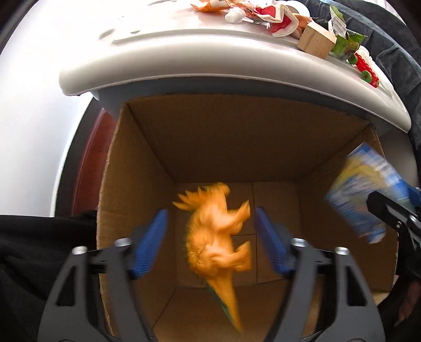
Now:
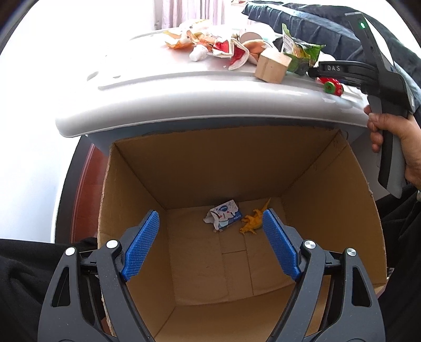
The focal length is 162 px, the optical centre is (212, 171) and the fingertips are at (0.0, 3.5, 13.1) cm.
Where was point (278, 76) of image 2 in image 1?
[322, 51]
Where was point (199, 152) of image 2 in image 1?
[223, 122]
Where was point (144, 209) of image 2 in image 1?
[153, 181]
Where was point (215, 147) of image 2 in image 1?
[242, 119]
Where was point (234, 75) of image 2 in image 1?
[274, 42]
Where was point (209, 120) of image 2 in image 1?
[242, 82]
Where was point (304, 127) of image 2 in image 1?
[339, 112]
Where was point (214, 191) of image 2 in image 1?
[229, 168]
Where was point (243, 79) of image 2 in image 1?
[285, 47]
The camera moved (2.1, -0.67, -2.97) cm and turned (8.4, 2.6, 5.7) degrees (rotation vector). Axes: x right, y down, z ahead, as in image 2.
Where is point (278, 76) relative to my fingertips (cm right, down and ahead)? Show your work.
Match in image 1: (322, 51)
Lens distortion: too large to triangulate
Depth ≈ 16.1 cm
Right of the camera ≈ 8.0 cm
Down from the camera ≈ -11.6 cm
From the fingertips = (right, down, depth) - fingertips = (8.0, -11.6, 16.1) - (0.0, 3.5, 13.1) = (8.0, -15.1, 3.0) cm
Is that point where the fingertips would close? no
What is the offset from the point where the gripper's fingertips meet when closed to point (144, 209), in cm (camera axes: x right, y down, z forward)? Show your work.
Match in image 1: (153, 181)
Lens distortion: small
Without the rotation = (153, 181) rotated by (-8.4, -2.6, -5.7) degrees = (146, 212)
Shift in y = 212 - 209 = 3 px, too small to triangulate
Depth ≈ 27.3 cm
Right of the camera ≈ -12.4 cm
Down from the camera ≈ 6.9 cm
From the fingertips = (right, down, depth) - fingertips = (-12.4, 6.9, 27.3) - (0.0, 3.5, 13.1) = (-12.4, 3.4, 14.2) cm
Is that point where the fingertips would close? no
